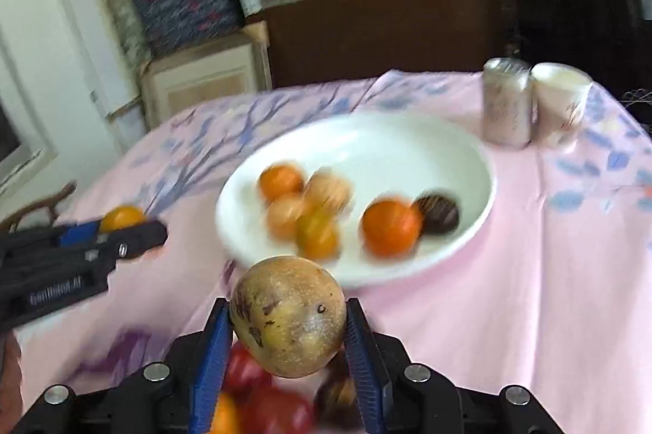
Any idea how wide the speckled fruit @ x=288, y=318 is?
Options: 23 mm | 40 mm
40 mm
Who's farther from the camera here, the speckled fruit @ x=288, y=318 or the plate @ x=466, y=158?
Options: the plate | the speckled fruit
the plate
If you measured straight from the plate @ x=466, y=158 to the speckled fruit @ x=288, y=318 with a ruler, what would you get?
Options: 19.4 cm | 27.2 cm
27.2 cm
